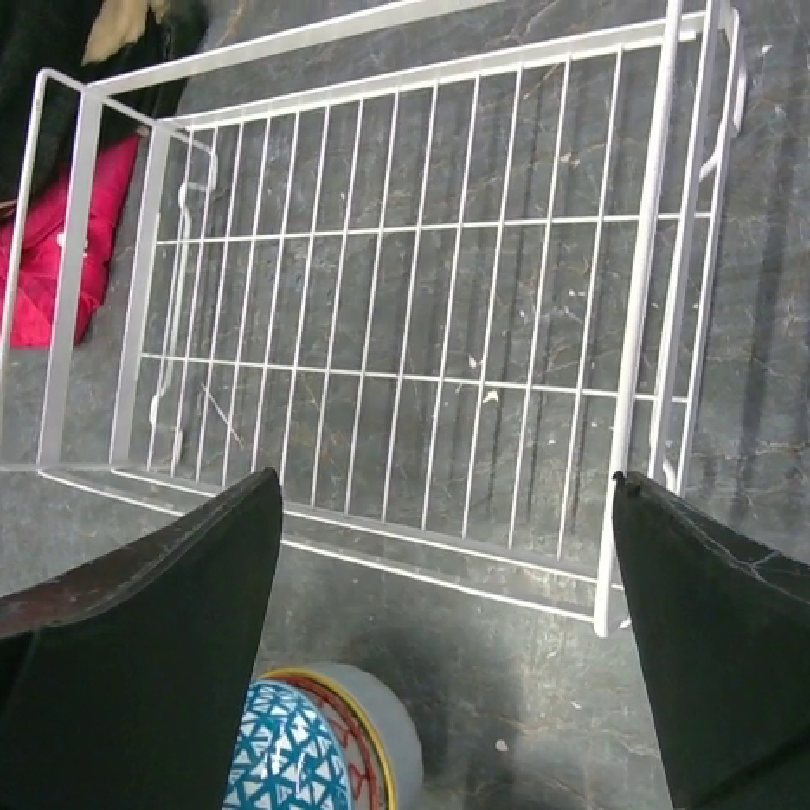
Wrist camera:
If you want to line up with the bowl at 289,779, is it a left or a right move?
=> left
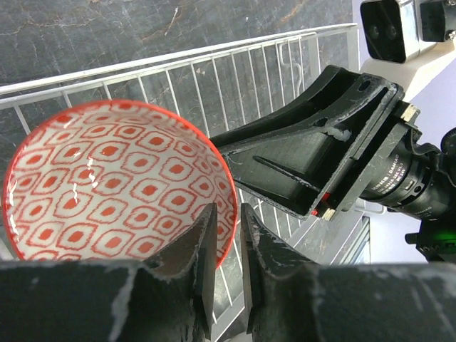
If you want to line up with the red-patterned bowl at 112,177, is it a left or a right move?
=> left
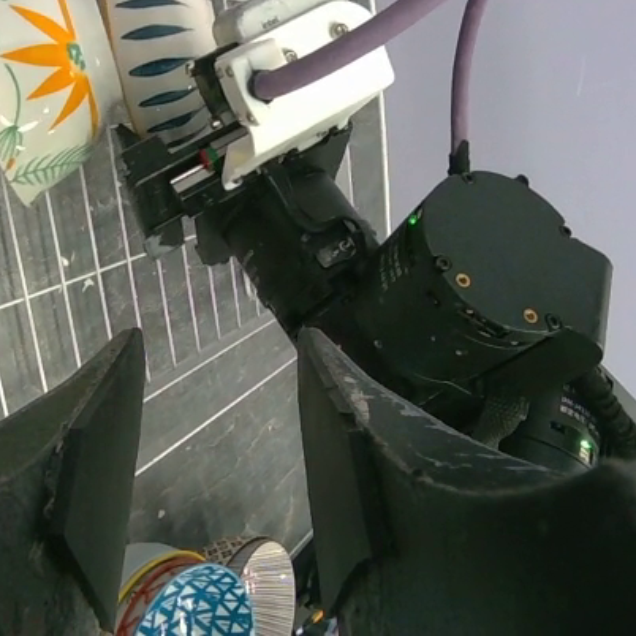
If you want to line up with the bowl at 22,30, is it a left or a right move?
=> left
